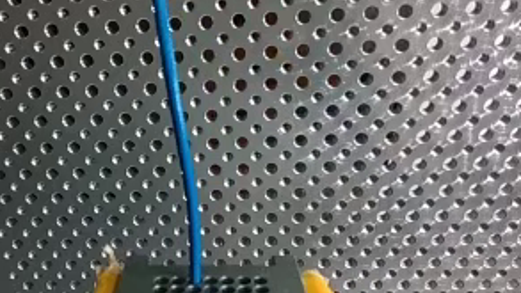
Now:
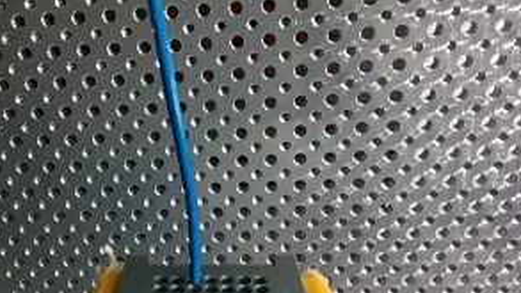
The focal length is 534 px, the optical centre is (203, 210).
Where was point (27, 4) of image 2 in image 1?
out of view
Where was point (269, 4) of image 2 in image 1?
out of view
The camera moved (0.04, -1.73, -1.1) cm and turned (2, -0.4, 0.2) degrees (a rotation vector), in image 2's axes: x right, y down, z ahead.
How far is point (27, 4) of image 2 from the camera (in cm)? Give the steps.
Match in image 1: out of view, so can't triangulate
Depth ≈ 34.1 cm
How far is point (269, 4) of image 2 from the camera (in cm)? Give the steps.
Match in image 1: out of view, so can't triangulate
Depth ≈ 33.2 cm
